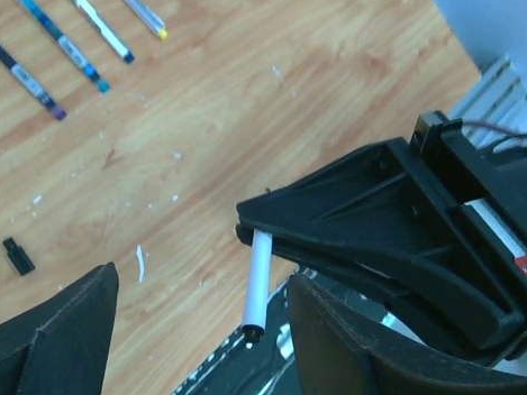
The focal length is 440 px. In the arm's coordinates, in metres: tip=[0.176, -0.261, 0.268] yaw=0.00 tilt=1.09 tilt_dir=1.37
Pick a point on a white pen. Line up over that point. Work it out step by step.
White pen: at (259, 278)
Going straight down, the gripper lands at: (98, 287)
Offset right in the image ≈ 0.042 m
Offset up in the image ≈ 0.002 m
Image right, in the arm's axes = (cos(yaw), sin(yaw)) = (cos(0.00), sin(0.00)) = (1.000, 0.000)
Image up, in the arm's axes = (-sin(yaw), cos(yaw)) = (0.000, 1.000)
Move = offset right × image right + offset up × image up = 0.042 × (1.000, 0.000) + 0.002 × (0.000, 1.000) = (0.042, 0.002) m
Goal = tip + move = (0.176, -0.261) + (0.042, 0.002) = (0.218, -0.259) m
Distance to move = √(0.042² + 0.002²) = 0.042 m
Lined up before moving (within 0.02 m)? 0.042 ≥ 0.02, so no
